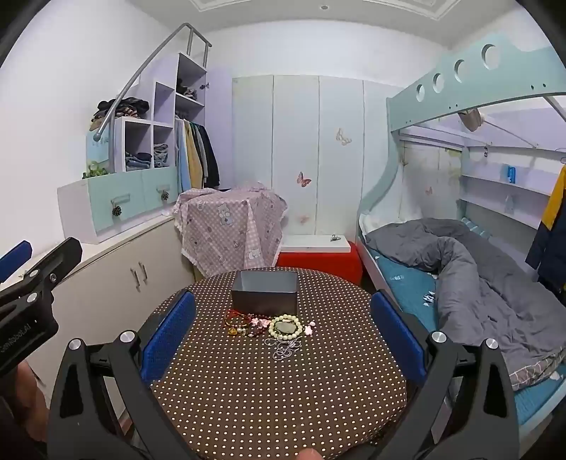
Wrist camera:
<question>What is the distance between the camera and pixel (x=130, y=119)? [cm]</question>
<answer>82.0 cm</answer>
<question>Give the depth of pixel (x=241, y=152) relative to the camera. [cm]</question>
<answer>179.8 cm</answer>
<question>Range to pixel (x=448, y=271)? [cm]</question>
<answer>77.4 cm</answer>
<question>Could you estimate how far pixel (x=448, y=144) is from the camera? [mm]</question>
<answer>1522 mm</answer>
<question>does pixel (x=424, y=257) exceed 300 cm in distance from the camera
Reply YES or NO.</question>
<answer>NO</answer>
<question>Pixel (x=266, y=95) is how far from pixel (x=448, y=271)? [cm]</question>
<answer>183.4 cm</answer>
